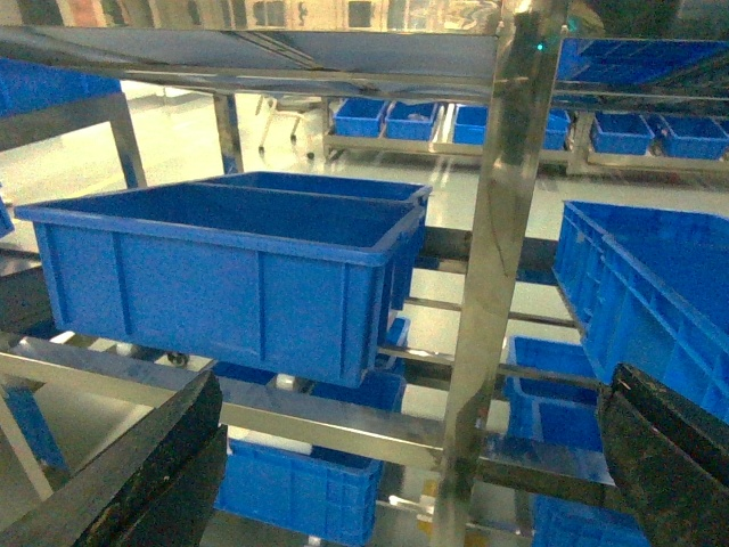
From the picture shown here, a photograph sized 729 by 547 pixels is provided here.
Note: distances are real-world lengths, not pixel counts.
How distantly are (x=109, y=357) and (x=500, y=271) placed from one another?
510 millimetres

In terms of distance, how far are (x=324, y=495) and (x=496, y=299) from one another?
1.831 feet

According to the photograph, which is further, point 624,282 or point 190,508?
point 624,282

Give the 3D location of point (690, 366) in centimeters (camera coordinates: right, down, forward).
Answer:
(26.3, 6.9, 38.3)

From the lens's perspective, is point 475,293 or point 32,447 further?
point 32,447

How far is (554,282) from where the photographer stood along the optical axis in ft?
3.60

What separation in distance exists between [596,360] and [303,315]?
400mm

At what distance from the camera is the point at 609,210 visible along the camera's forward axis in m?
1.05

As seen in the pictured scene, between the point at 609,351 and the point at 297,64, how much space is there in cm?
51.5

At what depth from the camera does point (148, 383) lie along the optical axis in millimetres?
555

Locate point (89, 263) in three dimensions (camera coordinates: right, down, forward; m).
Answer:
(-0.360, -0.025, 0.576)

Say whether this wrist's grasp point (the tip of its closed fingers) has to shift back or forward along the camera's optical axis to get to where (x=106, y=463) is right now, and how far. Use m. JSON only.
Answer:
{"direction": "back", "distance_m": 0.026}

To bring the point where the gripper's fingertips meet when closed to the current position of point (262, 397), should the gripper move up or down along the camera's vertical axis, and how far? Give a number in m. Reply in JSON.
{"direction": "down", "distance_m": 0.109}

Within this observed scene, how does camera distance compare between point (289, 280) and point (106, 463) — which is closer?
point (106, 463)

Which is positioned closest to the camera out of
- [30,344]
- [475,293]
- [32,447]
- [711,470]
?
[711,470]

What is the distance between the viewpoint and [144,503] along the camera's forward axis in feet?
0.25

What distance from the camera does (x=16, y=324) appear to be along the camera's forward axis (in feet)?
2.16

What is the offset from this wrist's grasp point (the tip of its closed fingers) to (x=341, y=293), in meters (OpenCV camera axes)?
(-0.046, -0.012, 0.398)

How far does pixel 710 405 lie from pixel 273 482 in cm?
66.5

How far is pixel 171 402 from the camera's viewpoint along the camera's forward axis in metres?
0.09

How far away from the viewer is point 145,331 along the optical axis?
0.59m

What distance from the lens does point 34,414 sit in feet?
2.39

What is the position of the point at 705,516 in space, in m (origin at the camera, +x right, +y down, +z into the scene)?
(0.050, 0.036, 0.070)

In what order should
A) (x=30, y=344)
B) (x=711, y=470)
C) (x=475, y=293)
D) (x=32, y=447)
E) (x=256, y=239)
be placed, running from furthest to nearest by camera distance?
(x=32, y=447) > (x=30, y=344) > (x=256, y=239) > (x=475, y=293) > (x=711, y=470)

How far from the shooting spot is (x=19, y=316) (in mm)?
666

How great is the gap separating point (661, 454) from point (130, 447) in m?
0.09

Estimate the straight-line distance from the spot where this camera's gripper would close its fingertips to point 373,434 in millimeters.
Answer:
416
